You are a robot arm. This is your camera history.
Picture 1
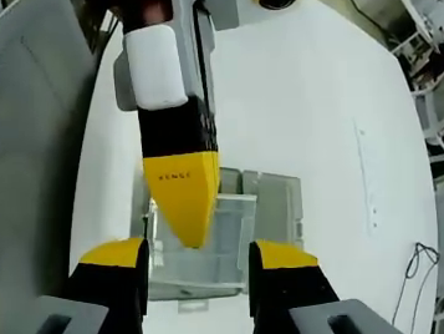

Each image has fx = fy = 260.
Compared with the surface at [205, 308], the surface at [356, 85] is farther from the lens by 14.9 inches.
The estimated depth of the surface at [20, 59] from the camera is 7.0 inches.
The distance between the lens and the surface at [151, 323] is 10.8 inches.
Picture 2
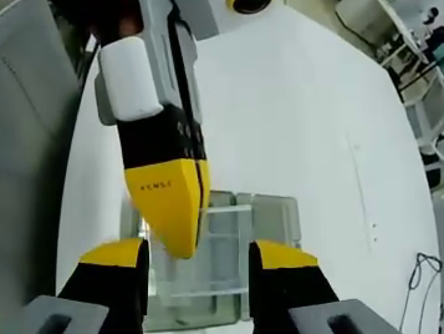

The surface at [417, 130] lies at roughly 62.2 inches from the camera.
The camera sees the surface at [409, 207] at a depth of 26.3 inches.
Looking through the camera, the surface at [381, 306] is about 18.1 inches away.
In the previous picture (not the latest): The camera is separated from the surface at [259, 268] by 3.6 inches.
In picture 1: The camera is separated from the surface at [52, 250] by 9.8 inches.
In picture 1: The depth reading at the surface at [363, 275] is 18.7 inches.
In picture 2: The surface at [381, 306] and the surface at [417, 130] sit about 65.8 inches from each other.
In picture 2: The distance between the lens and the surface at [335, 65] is 27.9 inches.
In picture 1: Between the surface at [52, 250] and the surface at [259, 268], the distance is 10.5 inches.
